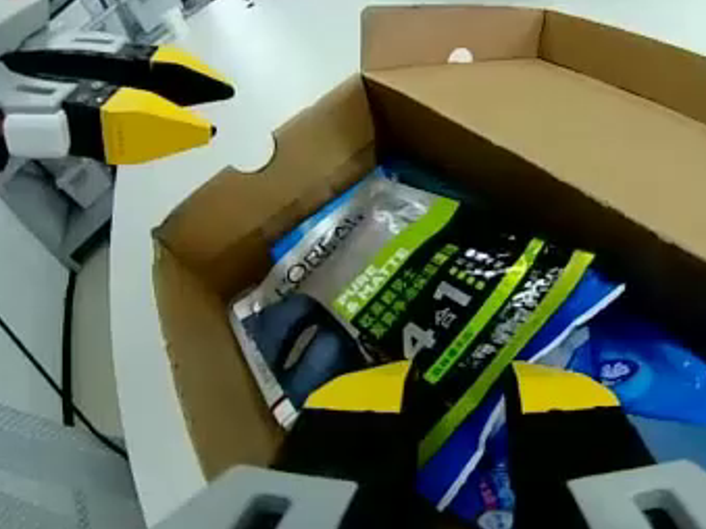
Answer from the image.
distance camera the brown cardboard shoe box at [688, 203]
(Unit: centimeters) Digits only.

11

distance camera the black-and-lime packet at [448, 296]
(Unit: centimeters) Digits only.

16

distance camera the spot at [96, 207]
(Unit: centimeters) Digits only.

231

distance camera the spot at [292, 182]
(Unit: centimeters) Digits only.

25

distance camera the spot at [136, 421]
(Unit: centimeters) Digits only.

28

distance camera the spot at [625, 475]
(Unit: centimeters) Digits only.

6

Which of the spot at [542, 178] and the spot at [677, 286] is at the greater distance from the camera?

spot at [542, 178]

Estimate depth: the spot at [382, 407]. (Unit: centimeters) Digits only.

9

